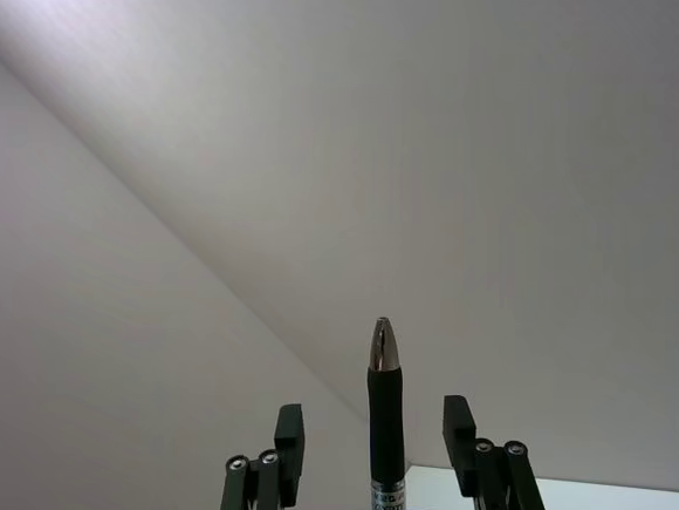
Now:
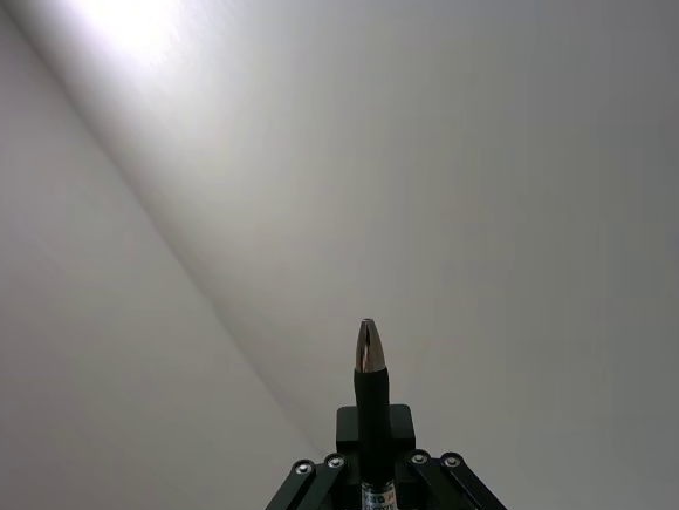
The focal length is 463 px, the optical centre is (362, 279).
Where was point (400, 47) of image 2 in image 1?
out of view
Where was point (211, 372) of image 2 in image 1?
[204, 317]
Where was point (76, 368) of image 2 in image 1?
[64, 334]
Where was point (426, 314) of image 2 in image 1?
[390, 189]
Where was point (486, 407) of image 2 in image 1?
[474, 283]
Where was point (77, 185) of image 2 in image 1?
[24, 147]
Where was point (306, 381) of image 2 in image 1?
[297, 307]
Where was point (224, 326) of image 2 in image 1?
[209, 270]
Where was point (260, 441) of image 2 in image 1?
[268, 378]
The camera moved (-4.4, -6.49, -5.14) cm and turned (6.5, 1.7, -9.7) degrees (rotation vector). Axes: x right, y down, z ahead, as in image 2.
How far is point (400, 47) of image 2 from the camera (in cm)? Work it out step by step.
In image 1: out of view, so can't triangulate
Estimated depth ≈ 33.1 cm
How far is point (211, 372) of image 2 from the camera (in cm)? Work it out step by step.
In image 1: (204, 317)
Lens distortion: small
Without the rotation = (204, 317) rotated by (-6.5, -1.7, 9.7) degrees = (178, 342)
Disparity in x = 178 - 211 = -33 px
Pixels from centre = 178 - 362 = -184 px
Depth = (focal length × move right - pixels from centre × move ahead) / disparity = (463 × (-4.4) - (-184) × (-5.14)) / (-33) = (-2037.2 - 945.76) / (-33) = -2982.96 / (-33) = 90.4 cm
